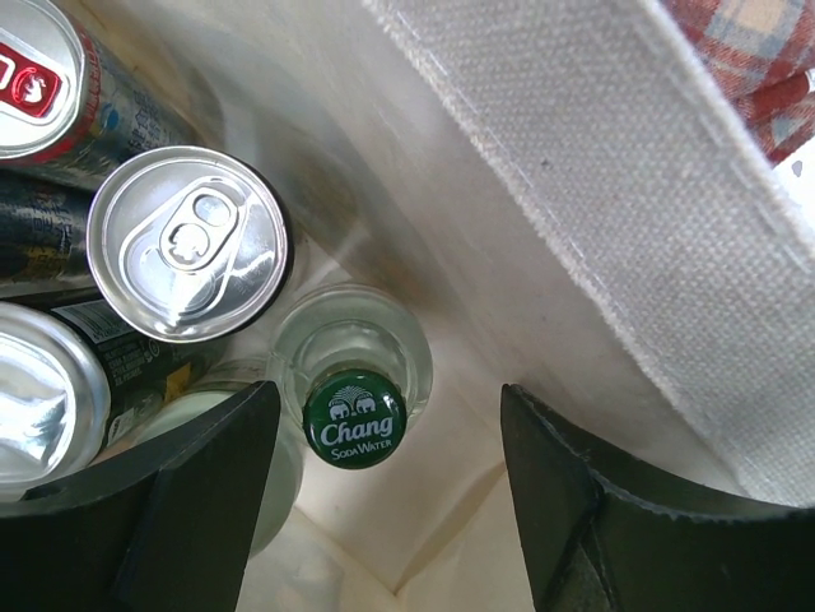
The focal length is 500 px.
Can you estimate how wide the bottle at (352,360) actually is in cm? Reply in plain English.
Probably around 5.3 centimetres.
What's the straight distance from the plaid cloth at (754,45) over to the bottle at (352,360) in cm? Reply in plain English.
Somewhere around 30.2 centimetres.
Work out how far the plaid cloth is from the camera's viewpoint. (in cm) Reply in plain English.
The plaid cloth sits about 27.9 centimetres away.
